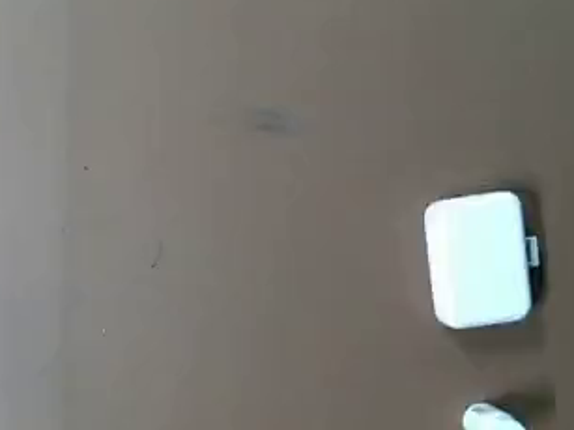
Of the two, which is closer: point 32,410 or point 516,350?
point 32,410

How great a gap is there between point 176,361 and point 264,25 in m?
0.299

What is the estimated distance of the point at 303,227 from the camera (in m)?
0.643

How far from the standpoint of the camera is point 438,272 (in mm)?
640

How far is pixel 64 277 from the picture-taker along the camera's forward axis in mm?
609

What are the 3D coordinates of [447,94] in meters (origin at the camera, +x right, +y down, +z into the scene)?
(0.134, -0.101, 0.666)

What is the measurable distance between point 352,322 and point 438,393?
0.100m

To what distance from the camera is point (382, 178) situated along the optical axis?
0.654m

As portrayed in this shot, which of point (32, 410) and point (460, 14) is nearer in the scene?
point (32, 410)

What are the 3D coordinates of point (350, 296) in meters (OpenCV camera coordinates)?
(0.054, 0.072, 0.647)

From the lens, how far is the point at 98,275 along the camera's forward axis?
613mm

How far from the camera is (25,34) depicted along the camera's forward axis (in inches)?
24.08

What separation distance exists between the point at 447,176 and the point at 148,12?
0.293m

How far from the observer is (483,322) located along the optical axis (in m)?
0.629

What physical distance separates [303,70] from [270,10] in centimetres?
5.8

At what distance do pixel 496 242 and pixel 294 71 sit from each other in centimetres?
22.1

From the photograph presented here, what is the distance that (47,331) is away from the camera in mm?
604

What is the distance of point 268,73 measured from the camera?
2.107 ft

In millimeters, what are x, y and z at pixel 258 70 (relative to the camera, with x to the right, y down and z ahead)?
(-26, -123, 641)

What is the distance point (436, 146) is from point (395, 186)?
0.159 feet
